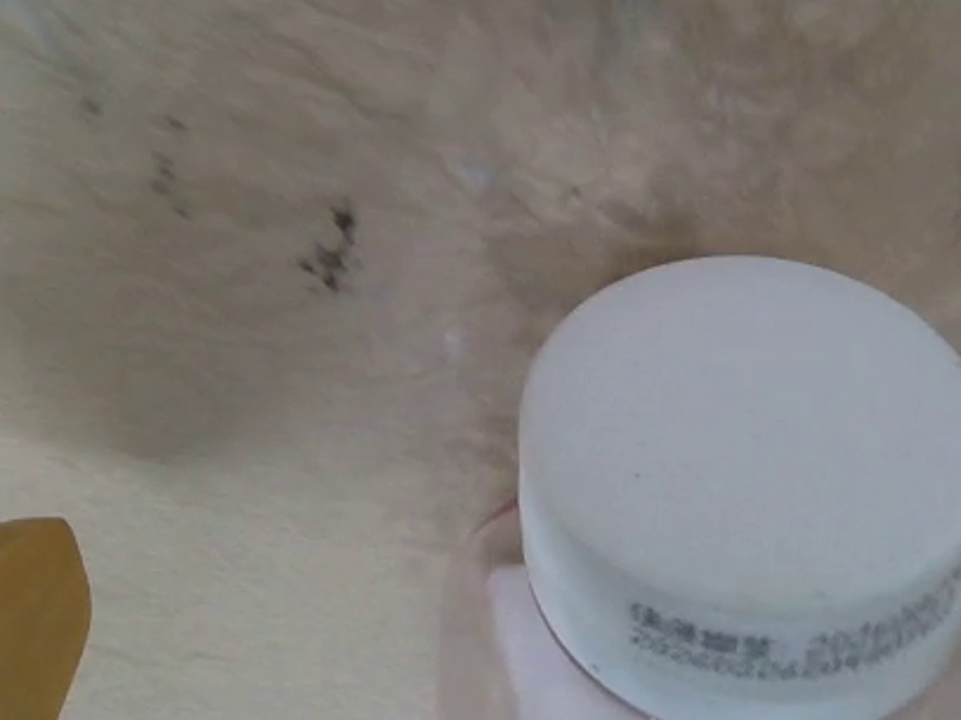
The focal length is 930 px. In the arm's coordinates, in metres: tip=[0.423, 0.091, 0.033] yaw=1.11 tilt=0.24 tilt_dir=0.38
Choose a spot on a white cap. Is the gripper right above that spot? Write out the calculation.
White cap: at (749, 492)
Where the gripper would land: (520, 421)
Offset right in the image: about 0.013 m
Offset up in the image: about 0.023 m, after correcting for the viewing angle (in raw pixels, the point is below the landing spot)
Image right, in the arm's axes = (cos(yaw), sin(yaw)) = (cos(1.11), sin(1.11)) = (0.445, 0.896)
Image up, in the arm's axes = (-sin(yaw), cos(yaw)) = (-0.896, 0.445)
Move = offset right * image right + offset up * image up = 0.013 * (0.445, 0.896) + 0.023 * (-0.896, 0.445) = (-0.015, 0.022) m
New position = tip + move = (0.423, 0.091) + (-0.015, 0.022) = (0.408, 0.113) m
Distance to move = sqrt((-0.015)^2 + 0.022^2) = 0.027 m
Lined up (within 0.02 m)? 0.027 >= 0.02, so no
